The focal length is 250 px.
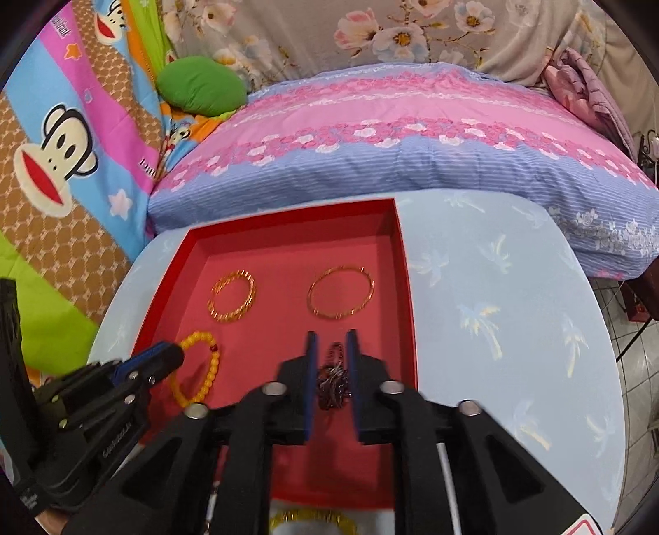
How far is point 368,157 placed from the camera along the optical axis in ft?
1.06

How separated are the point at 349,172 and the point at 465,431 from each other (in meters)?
0.34

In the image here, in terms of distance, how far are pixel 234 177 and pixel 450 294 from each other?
0.35 meters

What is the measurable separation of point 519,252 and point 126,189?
2.075ft

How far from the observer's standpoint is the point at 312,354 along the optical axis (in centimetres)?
10.3

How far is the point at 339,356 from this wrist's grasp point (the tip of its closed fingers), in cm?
6.8

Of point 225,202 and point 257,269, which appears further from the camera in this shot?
point 225,202

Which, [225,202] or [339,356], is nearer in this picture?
[339,356]

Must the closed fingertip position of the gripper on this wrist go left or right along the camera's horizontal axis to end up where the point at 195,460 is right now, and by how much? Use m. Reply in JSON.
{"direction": "left", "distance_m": 0.037}

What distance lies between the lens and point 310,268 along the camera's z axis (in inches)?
10.12

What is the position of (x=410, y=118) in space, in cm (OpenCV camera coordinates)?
(14.6, -29.1, 38.8)

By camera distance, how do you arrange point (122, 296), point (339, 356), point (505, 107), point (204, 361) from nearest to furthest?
1. point (339, 356)
2. point (204, 361)
3. point (122, 296)
4. point (505, 107)

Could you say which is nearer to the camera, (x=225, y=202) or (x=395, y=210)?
(x=395, y=210)

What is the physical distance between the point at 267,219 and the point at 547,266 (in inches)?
11.87

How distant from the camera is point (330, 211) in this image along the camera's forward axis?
243 mm

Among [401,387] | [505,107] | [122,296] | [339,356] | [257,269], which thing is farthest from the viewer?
[505,107]

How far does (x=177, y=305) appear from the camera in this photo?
247 mm

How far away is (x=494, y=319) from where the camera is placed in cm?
18.0

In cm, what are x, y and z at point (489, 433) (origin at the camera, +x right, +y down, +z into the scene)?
(4.5, 4.5, 5.2)

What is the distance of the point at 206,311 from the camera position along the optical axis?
0.25m

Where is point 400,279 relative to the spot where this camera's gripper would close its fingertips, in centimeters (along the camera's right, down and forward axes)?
(5.4, -3.5, 7.0)

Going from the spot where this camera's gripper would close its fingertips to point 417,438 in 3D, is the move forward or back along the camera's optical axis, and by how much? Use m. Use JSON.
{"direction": "back", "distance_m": 0.075}

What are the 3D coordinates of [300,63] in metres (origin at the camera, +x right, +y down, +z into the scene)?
(-0.125, -0.868, 0.761)

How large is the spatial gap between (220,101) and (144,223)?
53.5 centimetres

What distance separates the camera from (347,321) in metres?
0.21

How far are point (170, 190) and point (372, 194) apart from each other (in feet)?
1.27

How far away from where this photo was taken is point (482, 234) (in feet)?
0.78
